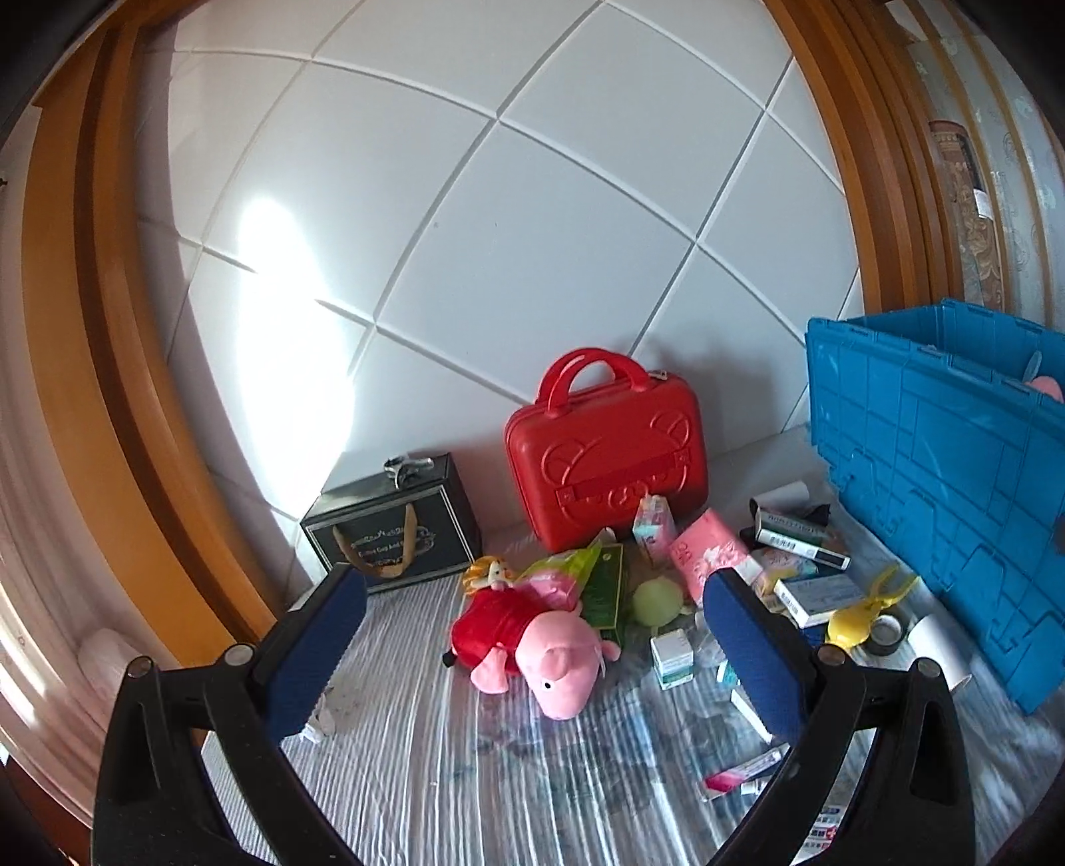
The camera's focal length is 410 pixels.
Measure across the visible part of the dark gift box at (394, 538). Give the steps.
Actual size ≈ 20.1 cm
Edge pixels: (369, 476), (412, 583)
Size in the image = √((412 - 369)² + (583 - 476)²) = 115 px
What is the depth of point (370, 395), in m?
0.672
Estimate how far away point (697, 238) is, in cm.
64.5
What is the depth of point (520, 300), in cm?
65.3
